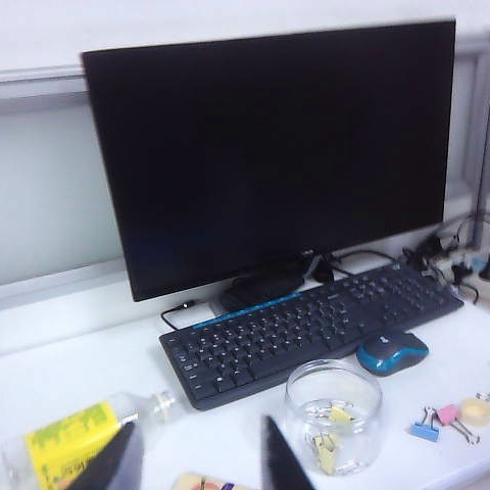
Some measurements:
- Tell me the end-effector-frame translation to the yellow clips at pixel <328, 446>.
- right by 91 mm, down by 336 mm, forward by 258 mm
